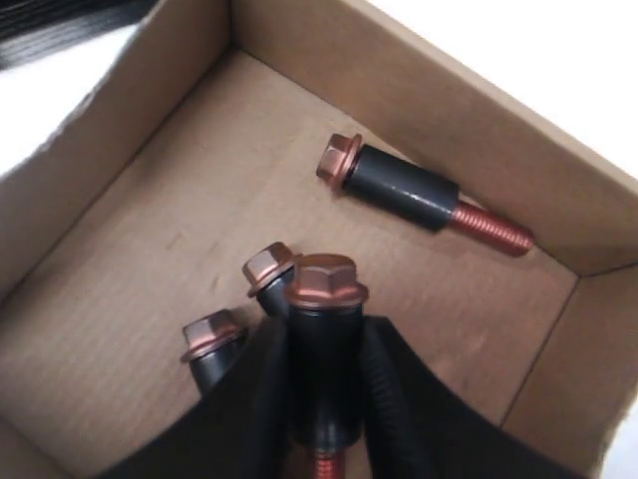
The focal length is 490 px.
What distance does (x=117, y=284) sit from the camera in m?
0.155

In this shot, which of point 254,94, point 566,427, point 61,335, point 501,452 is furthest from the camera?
point 254,94

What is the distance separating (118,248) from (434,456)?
0.405ft

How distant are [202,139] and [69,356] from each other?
0.261ft

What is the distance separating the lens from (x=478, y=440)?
69mm

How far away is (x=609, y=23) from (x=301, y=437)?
0.647 feet

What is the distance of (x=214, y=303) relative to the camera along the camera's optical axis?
158mm

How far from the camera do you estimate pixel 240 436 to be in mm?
70

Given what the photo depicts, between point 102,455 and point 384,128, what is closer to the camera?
point 102,455

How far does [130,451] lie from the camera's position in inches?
5.76

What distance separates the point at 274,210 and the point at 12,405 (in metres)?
0.097

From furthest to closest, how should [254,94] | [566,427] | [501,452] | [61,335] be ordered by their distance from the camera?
[254,94]
[61,335]
[566,427]
[501,452]

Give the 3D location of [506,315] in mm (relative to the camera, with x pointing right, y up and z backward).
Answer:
(63, -33, -167)

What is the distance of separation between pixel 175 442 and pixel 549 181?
0.123m

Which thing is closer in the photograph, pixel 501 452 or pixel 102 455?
pixel 501 452

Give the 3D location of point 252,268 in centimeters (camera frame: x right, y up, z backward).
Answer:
(-2.1, -1.6, -15.1)

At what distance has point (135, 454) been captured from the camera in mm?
65

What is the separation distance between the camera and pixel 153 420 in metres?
0.150

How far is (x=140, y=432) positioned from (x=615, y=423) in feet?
0.419

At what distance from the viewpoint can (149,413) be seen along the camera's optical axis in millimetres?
150

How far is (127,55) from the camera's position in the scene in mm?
128

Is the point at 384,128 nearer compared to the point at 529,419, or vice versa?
the point at 529,419

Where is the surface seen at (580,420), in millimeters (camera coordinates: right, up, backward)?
(66, -51, -125)
